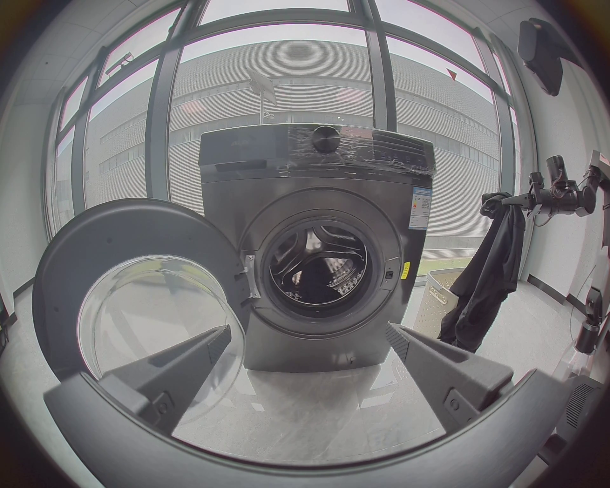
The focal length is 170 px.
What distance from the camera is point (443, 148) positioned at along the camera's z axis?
2.918 feet

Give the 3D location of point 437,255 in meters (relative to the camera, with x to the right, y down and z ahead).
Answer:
(1.128, 0.103, 1.166)

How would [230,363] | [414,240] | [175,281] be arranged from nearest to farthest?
[175,281] → [230,363] → [414,240]

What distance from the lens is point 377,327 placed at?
1.622ft

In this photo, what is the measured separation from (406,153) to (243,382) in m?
0.937

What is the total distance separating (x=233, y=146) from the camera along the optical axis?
0.318m

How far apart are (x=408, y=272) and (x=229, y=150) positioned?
565 millimetres

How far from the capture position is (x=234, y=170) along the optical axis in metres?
0.337

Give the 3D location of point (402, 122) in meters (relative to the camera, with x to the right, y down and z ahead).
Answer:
(0.650, -0.804, 0.838)

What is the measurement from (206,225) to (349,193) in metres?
0.309

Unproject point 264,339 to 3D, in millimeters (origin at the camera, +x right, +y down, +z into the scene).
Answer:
(-133, 323, 500)

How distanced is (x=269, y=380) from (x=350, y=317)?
0.432 metres

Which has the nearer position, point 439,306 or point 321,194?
point 321,194

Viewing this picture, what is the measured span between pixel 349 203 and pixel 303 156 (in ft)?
0.490

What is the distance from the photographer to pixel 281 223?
38.9 centimetres

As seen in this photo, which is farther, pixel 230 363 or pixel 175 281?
pixel 230 363

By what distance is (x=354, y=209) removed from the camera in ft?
1.248

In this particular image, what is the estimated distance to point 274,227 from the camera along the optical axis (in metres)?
0.392

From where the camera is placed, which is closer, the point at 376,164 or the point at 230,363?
the point at 230,363

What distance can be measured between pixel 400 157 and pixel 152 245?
20.43 inches

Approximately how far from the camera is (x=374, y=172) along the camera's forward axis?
1.122ft

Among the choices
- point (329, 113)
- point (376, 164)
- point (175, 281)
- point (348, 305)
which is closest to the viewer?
point (175, 281)

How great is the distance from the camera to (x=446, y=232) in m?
1.106
